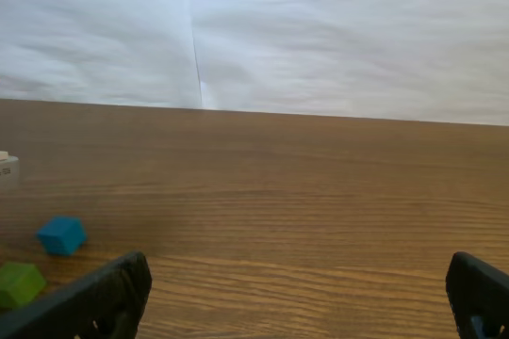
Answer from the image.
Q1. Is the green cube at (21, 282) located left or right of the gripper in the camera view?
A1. left

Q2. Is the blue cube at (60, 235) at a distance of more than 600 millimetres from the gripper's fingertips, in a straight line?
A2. no

